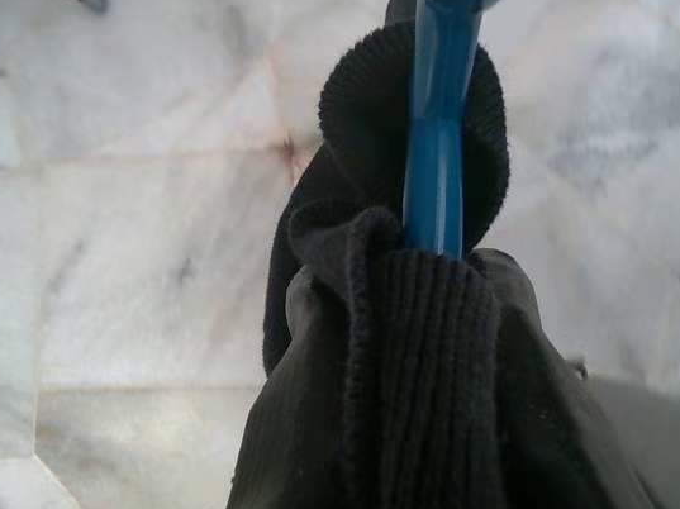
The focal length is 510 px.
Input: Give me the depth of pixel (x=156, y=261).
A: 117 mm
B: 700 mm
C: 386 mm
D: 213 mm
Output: B
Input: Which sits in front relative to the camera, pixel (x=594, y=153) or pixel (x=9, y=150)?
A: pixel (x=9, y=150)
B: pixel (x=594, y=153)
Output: B
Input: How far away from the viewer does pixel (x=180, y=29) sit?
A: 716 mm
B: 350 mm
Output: A
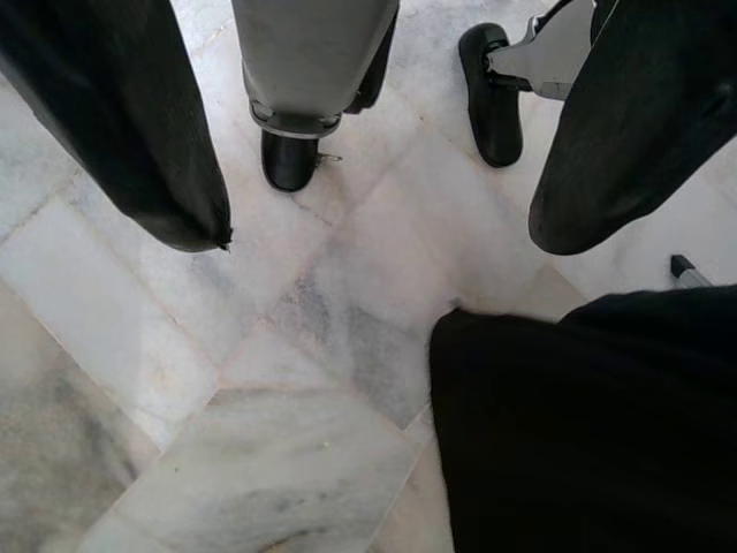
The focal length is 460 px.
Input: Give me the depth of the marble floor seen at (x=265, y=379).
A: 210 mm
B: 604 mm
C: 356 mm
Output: B
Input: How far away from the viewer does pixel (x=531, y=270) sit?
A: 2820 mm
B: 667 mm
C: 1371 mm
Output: B
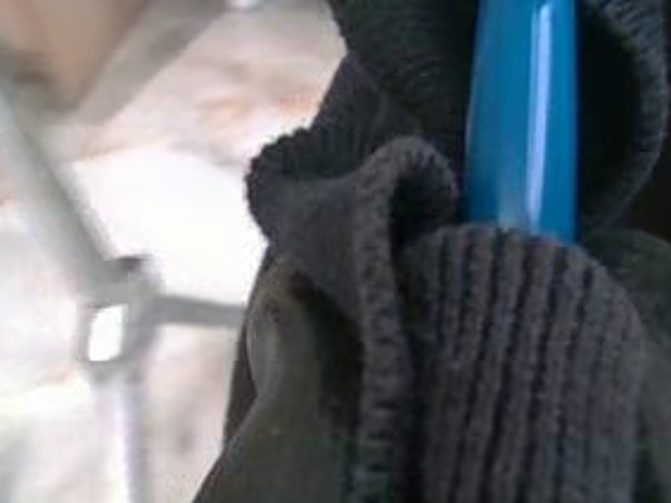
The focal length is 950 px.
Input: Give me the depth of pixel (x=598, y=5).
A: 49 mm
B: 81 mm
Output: B
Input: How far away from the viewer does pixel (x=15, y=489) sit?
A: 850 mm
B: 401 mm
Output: A
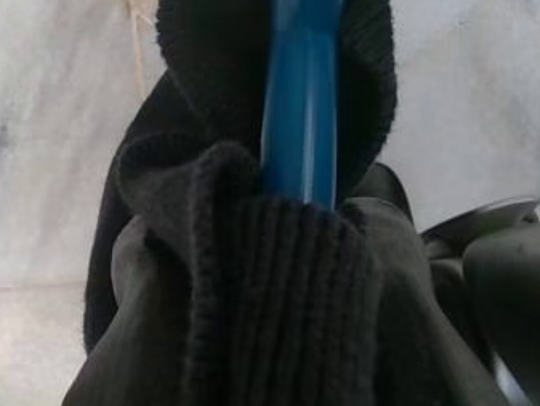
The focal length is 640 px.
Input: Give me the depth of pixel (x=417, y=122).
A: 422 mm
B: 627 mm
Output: B
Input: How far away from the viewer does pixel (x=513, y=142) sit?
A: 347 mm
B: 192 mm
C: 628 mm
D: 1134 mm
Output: C
